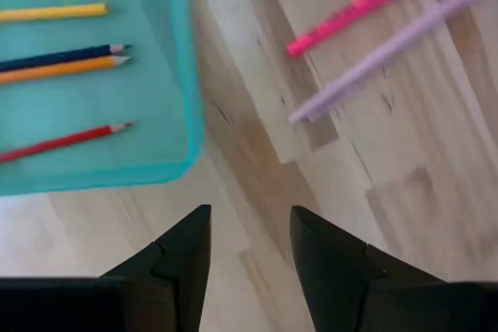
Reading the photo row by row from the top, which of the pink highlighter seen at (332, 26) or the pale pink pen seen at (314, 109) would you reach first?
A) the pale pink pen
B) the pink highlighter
B

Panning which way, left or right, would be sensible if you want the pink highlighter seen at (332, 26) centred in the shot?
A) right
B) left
A

